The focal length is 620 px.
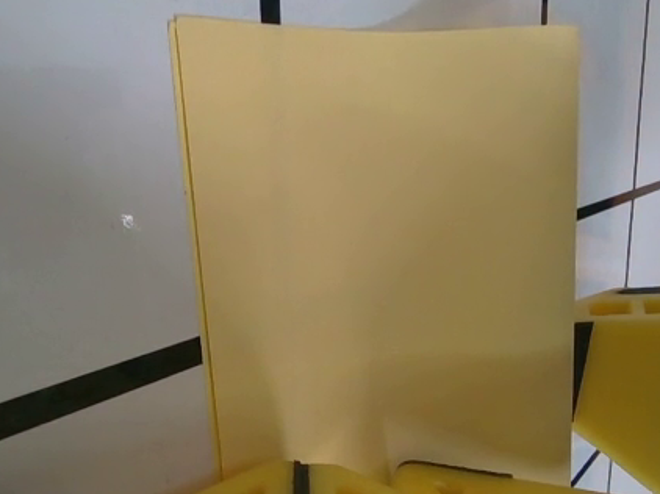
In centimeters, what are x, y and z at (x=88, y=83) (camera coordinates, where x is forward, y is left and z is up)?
(6.5, 2.6, 1.8)

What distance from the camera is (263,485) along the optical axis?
0.267ft

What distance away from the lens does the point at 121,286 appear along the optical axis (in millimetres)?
71

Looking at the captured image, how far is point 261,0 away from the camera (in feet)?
0.28

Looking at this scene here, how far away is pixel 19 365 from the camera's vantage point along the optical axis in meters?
0.06

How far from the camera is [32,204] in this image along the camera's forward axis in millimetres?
62

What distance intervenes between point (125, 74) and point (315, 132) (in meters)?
0.03

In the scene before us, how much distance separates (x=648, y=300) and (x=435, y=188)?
8.8cm

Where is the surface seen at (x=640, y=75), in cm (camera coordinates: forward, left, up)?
(23.7, -11.5, 6.3)

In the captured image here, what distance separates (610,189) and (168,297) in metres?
0.19

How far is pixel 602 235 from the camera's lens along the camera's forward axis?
22.1cm

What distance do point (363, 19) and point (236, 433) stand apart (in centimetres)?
6.8

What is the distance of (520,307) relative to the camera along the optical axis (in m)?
0.13

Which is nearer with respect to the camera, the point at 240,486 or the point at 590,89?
the point at 240,486

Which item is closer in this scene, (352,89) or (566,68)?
(352,89)

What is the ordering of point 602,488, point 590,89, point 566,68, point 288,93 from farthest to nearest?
1. point 602,488
2. point 590,89
3. point 566,68
4. point 288,93

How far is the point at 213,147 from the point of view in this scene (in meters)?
0.08

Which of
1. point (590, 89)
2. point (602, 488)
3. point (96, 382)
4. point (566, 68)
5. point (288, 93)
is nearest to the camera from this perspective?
point (96, 382)

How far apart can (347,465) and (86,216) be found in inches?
2.68

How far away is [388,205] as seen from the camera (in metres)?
0.11

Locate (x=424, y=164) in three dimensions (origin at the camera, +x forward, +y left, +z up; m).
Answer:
(0.115, -0.017, 0.015)

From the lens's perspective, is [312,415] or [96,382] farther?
[312,415]

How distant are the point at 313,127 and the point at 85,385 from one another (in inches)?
1.96
